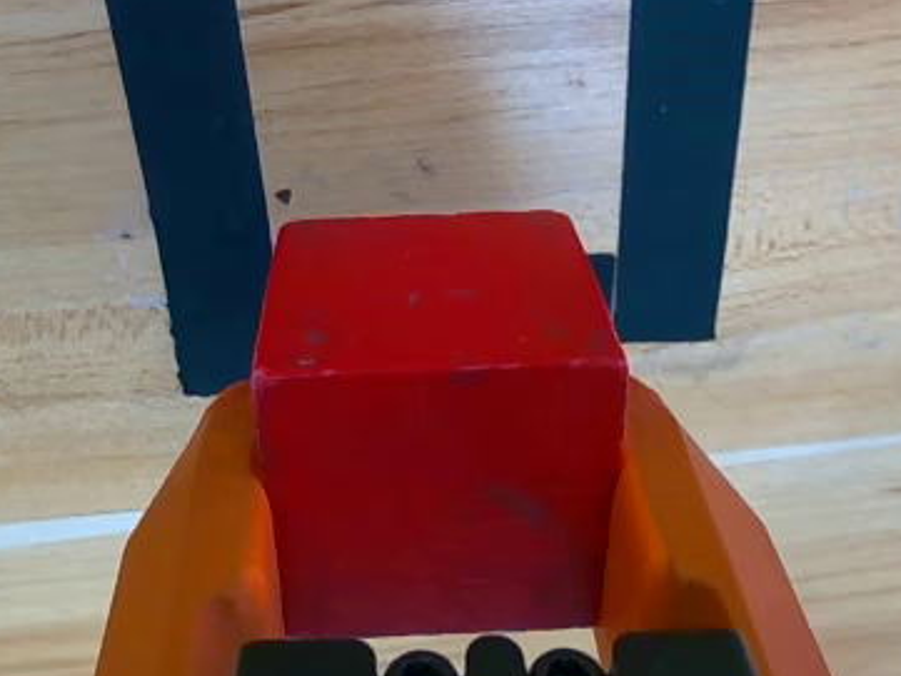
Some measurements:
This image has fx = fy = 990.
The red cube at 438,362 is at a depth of 10.3 cm.
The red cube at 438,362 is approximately 3.9 cm in width.
